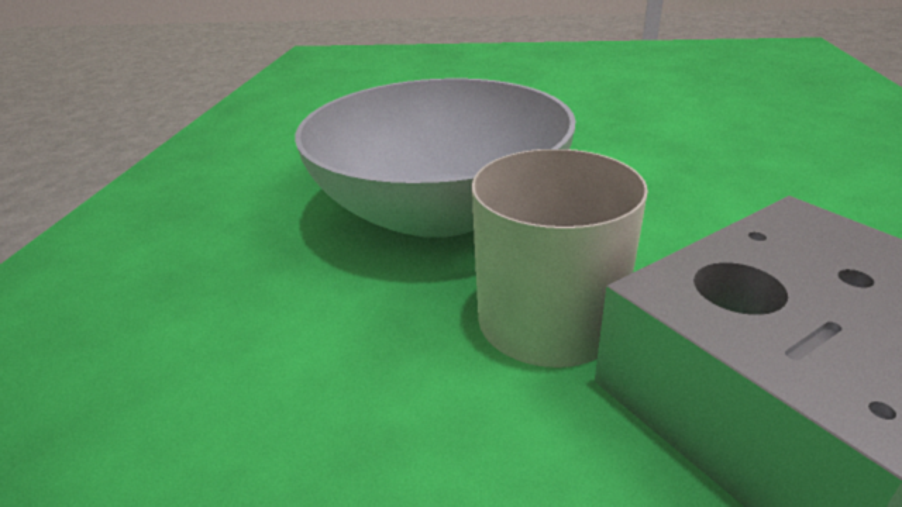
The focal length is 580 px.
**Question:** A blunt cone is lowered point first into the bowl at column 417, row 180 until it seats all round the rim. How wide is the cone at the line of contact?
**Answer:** 6.7 in

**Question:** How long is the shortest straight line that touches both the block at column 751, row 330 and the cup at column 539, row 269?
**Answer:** 0.3 in

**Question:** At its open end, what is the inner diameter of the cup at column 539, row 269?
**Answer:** 3.0 in

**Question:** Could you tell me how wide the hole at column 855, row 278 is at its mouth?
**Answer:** 0.5 in

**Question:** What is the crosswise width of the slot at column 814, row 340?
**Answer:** 0.2 in

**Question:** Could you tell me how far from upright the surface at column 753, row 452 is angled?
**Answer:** 0 deg

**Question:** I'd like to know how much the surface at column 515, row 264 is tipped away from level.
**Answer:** 89 deg

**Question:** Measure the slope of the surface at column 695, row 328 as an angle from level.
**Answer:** 0 deg

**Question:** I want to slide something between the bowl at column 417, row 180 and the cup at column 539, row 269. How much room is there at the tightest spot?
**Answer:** 0.3 in

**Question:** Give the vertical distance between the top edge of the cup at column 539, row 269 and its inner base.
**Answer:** 2.8 in

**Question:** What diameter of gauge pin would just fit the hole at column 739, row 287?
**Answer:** 1.4 in

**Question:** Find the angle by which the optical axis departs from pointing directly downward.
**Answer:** 56 deg

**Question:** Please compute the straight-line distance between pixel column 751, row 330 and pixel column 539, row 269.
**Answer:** 3.3 in

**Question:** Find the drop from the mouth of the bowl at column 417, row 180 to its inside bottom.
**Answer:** 2.3 in

